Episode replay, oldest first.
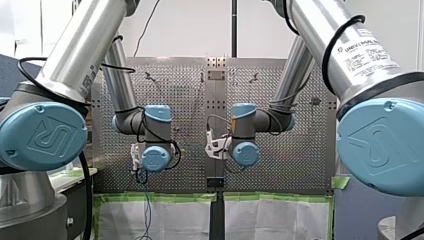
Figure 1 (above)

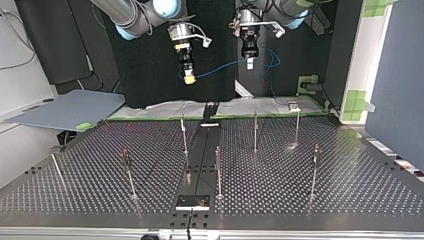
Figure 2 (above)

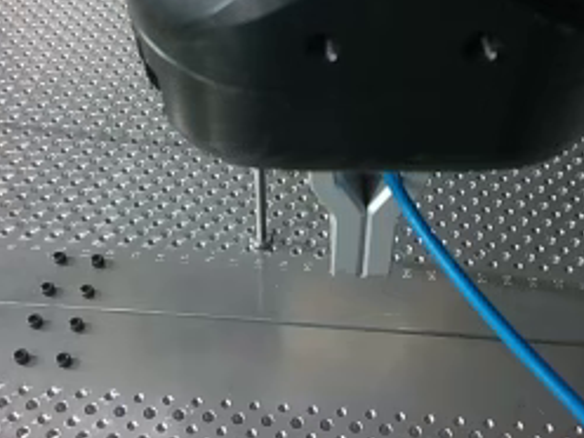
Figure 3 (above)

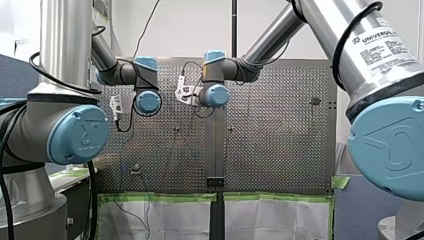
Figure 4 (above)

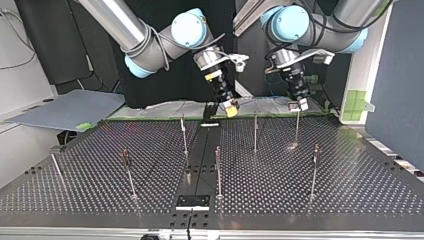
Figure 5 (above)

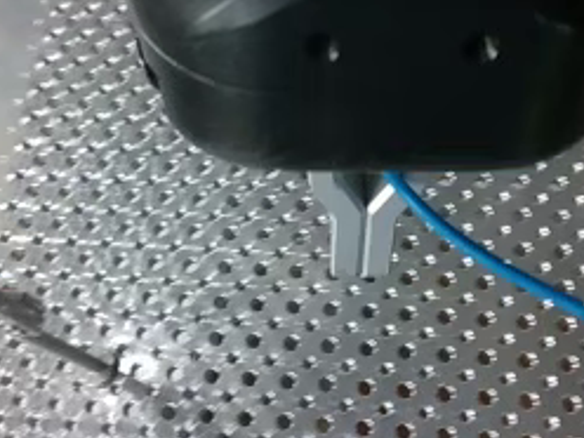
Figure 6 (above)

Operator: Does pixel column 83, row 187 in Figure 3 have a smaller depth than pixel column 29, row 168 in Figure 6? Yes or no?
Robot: No.
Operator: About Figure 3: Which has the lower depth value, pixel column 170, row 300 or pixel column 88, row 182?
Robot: pixel column 170, row 300
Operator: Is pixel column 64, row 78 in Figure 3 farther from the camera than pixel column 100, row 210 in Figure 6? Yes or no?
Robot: Yes.
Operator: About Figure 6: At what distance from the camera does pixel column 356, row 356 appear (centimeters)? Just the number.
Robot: 37.0
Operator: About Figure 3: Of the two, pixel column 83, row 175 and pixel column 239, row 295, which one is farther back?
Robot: pixel column 83, row 175
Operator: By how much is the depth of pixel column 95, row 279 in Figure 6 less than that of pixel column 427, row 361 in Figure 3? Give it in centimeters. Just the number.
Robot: 11.9
